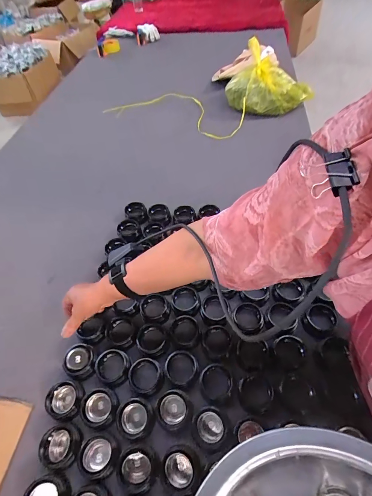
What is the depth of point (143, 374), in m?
0.515
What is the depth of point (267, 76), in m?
0.915
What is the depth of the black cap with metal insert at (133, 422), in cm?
48.8
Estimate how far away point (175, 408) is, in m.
0.478
